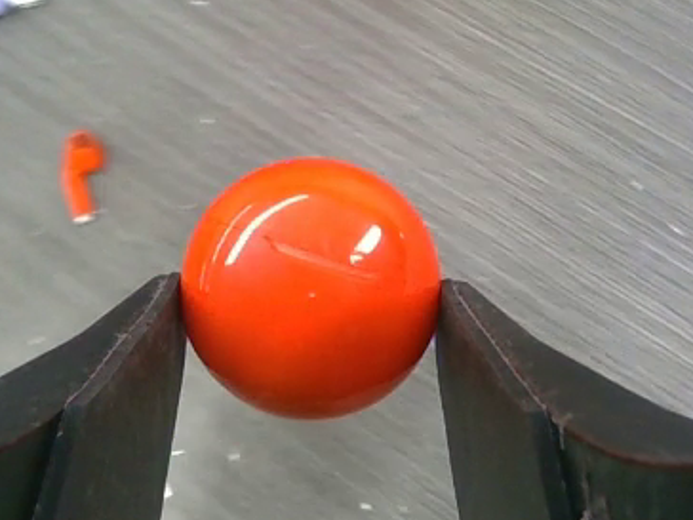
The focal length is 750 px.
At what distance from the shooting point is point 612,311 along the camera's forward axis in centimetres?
26.7

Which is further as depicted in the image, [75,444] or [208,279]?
[208,279]

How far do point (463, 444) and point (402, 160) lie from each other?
169 mm

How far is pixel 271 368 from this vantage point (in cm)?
13.3

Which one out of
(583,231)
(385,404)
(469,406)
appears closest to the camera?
(469,406)

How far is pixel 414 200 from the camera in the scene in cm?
27.4

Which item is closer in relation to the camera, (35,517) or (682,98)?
(35,517)

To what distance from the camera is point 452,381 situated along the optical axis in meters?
0.133

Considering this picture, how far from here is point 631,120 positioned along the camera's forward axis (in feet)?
0.951

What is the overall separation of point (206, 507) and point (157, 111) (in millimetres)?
143

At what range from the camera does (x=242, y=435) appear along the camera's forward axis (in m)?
0.247

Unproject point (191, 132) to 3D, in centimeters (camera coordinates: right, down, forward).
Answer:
(-5.8, -4.8, 27.7)

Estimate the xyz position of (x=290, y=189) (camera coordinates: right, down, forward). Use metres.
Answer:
(-0.010, -0.013, 0.135)

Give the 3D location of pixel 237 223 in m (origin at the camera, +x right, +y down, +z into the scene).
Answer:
(-0.020, -0.007, 0.133)

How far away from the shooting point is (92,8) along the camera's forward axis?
29.1cm

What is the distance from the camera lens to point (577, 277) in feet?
0.885

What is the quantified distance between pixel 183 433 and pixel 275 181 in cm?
13.6

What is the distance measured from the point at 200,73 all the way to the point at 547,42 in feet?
0.456

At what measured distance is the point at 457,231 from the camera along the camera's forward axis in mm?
272

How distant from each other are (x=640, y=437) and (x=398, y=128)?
220 mm

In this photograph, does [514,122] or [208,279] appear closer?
[208,279]

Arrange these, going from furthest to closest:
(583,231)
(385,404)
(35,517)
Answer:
(583,231) → (385,404) → (35,517)

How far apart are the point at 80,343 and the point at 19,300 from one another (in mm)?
165
